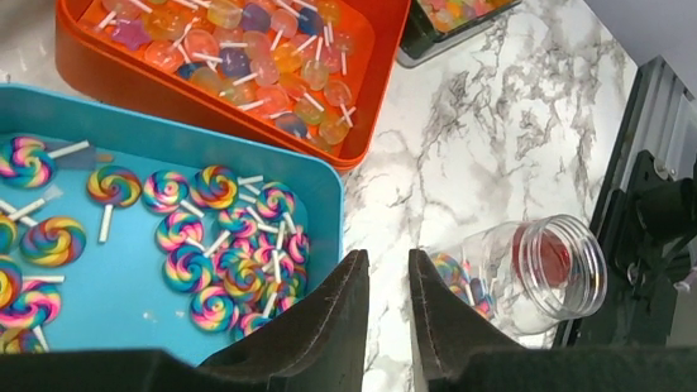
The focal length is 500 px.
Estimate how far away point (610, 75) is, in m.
0.659
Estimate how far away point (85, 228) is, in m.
0.265
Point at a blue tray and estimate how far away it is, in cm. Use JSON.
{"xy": [119, 305], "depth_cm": 26.4}
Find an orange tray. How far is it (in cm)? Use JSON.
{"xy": [110, 72], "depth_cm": 26.4}
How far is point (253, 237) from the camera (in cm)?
30.6
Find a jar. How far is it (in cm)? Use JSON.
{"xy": [533, 275], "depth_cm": 27.8}
